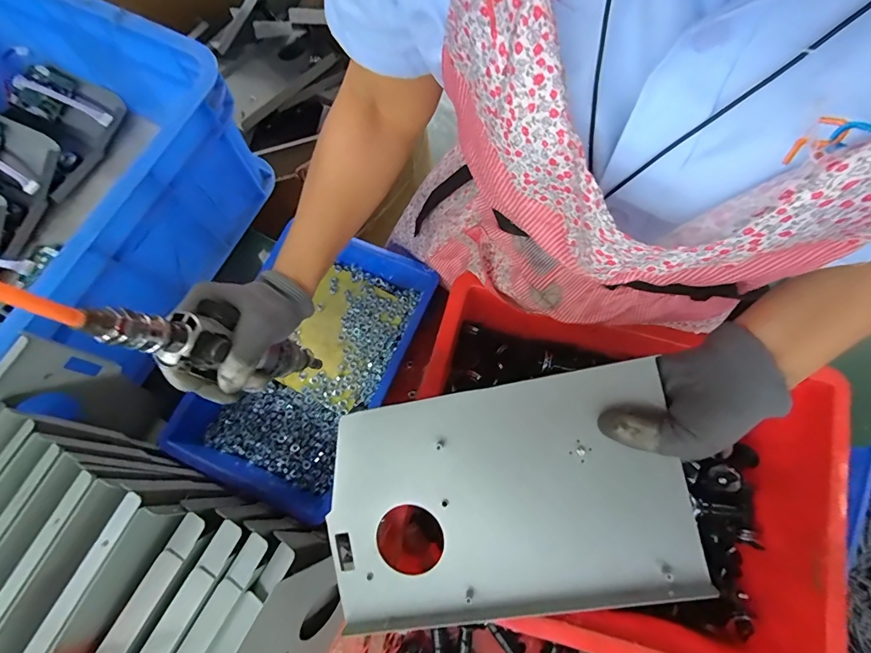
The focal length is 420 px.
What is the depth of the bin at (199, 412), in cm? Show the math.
Opposite edges: (362, 241), (233, 490)
Physical span ≈ 32.8 cm
Span in the image = √((362 − 233)² + (490 − 241)²) = 280 px
Distance from the camera = focal length × physical span ÷ span in the image = 420 × 32.8 ÷ 280 = 49.2 cm
